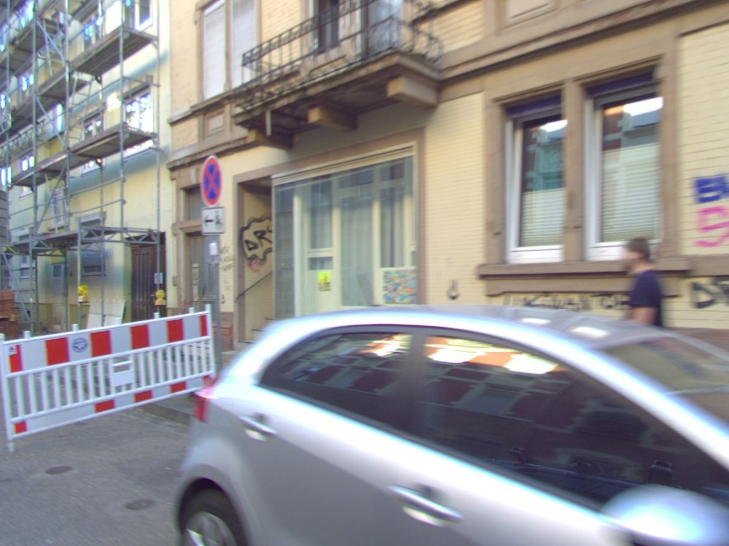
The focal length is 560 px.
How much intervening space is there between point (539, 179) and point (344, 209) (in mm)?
3656

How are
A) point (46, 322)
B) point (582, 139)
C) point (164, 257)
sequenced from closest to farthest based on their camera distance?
point (582, 139) → point (164, 257) → point (46, 322)

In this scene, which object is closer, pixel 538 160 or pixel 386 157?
pixel 538 160

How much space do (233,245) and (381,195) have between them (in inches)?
131

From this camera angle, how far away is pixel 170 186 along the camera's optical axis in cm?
1239

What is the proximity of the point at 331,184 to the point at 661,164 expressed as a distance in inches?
223

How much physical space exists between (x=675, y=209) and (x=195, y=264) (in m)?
9.54

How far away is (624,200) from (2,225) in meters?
18.9

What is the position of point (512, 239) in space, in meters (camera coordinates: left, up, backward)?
(-1.78, 0.39, -6.53)

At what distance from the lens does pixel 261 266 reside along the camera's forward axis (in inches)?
427

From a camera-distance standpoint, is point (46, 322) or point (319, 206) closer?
point (319, 206)

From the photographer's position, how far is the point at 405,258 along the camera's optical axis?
856 cm

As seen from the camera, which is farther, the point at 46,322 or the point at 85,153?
the point at 46,322

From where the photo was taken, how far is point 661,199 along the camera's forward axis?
5503mm

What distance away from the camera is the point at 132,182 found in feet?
45.2

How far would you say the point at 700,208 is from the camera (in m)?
4.88

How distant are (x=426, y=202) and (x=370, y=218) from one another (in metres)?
1.99

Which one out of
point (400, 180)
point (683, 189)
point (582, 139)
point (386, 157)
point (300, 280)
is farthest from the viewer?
point (300, 280)

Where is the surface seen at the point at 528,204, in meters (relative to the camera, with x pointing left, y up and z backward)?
(-2.00, 0.81, -6.63)

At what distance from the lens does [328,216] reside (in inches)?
387

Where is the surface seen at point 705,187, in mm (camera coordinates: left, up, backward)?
(-3119, 763, -4838)

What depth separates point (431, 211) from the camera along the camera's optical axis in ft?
23.5

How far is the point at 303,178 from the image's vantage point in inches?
361
